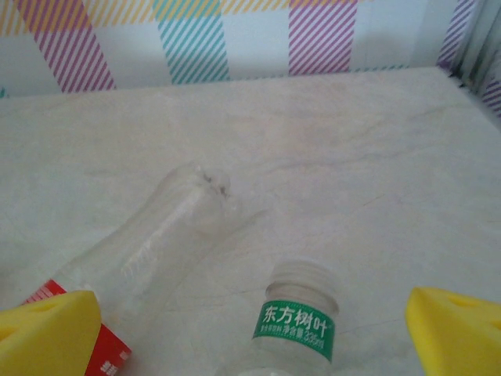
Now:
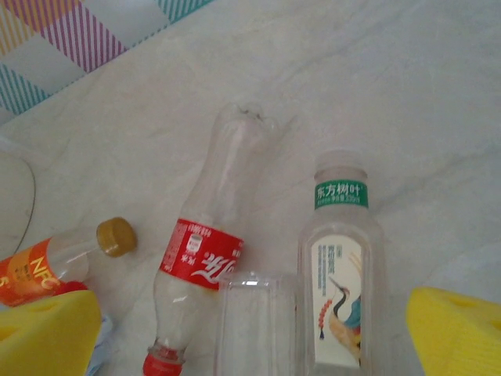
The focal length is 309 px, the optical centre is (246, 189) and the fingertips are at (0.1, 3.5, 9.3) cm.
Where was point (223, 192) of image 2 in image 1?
[136, 265]
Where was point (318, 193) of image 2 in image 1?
[266, 313]
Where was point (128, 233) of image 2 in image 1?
out of view
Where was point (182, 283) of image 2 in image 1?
out of view
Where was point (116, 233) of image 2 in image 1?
out of view
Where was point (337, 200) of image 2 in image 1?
[291, 333]
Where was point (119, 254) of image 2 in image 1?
out of view
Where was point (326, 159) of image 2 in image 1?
[290, 269]
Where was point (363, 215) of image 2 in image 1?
[321, 371]
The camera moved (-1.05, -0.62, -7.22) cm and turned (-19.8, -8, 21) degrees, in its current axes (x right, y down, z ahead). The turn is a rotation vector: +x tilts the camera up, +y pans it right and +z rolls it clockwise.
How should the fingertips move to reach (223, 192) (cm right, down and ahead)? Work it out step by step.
Match in image 1: (136, 265)
Lens distortion: small
With the camera's turn undone = (136, 265) rotated by (19.8, 8, -21) degrees = (198, 182)
Parallax in x = 198 - 223 = -25 px
Pixels from centre = 198 - 246 = -48 px
Depth = (focal length * move right - pixels from centre * move ahead) / parallax = (309 * (-1.05) - (-48) * (-7.22)) / (-25) = (-324.45 - 346.56) / (-25) = -671.01 / (-25) = 26.8 cm
Right of the camera = (x - centre x) * depth / focal length = (223 - 246) * 26.8 / 309 = -2.0 cm
Down from the camera = (y - centre y) * depth / focal length = (192 - 189) * 26.8 / 309 = 0.3 cm
Offset = (right, down, depth) - fingertips = (-2.0, 0.3, 26.8) - (0.1, 3.5, 9.3) = (-2.1, -3.2, 17.5) cm
Between the fingers? no
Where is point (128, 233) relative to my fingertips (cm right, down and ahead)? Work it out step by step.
Match in image 1: out of view, so can't triangulate
Depth by eye: about 32.7 cm
Right of the camera = (x - centre x) * depth / focal length = (128 - 246) * 32.7 / 309 = -12.5 cm
Down from the camera = (y - centre y) * depth / focal length = (233 - 189) * 32.7 / 309 = 4.7 cm
Offset = (right, down, depth) - fingertips = (-12.5, 4.7, 32.7) - (0.1, 3.5, 9.3) = (-12.6, 1.2, 23.4) cm
Between the fingers? no
